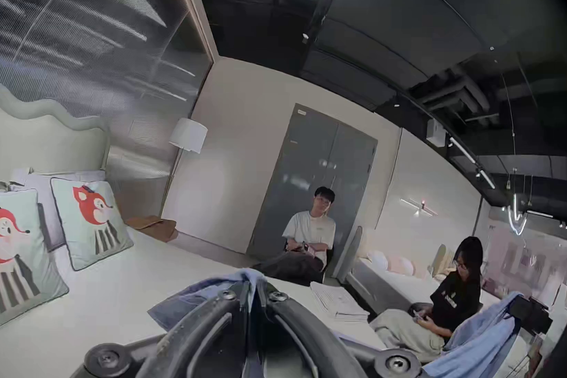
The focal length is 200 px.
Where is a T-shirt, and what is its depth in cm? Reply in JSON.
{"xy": [308, 228], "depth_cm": 175.5}
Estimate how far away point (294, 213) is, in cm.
275.1
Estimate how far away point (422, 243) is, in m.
2.80
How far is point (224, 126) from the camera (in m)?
2.59
